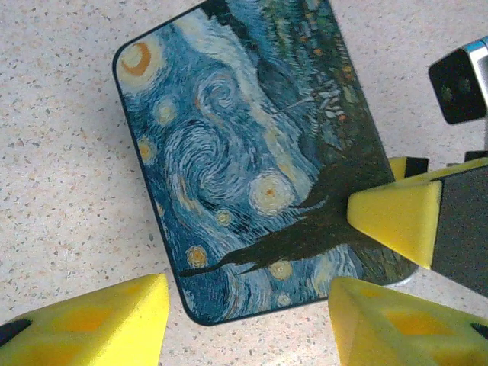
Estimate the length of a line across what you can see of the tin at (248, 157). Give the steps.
True size ≈ 12.7 cm
Edges: (147, 188), (372, 120)
Apparent size = √((372 - 147)² + (188 - 120)²) = 235 px
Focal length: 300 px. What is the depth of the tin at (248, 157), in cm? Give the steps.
Distance from the camera = focal length · true size / apparent size = 300 · 12.7 / 235 = 16.2 cm
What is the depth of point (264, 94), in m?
0.157
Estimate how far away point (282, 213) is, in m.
0.154
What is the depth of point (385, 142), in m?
0.329
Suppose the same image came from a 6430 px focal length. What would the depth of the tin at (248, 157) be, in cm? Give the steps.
Distance from the camera = focal length · true size / apparent size = 6430 · 12.7 / 235 = 347.5 cm
